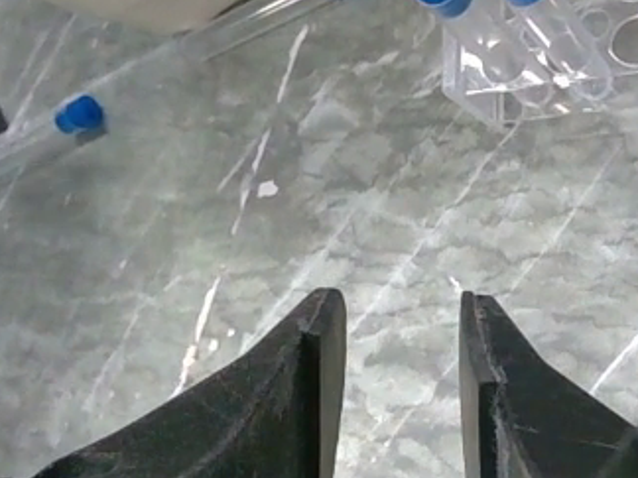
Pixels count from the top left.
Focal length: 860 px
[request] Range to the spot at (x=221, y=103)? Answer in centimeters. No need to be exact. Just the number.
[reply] 34
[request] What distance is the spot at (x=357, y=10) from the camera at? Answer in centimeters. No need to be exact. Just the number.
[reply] 31
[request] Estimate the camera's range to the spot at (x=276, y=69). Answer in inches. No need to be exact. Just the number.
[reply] 13
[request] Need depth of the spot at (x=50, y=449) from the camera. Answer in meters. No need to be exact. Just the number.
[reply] 0.36
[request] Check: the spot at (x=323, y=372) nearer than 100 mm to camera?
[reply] No.
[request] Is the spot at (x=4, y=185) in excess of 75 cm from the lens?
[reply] No.
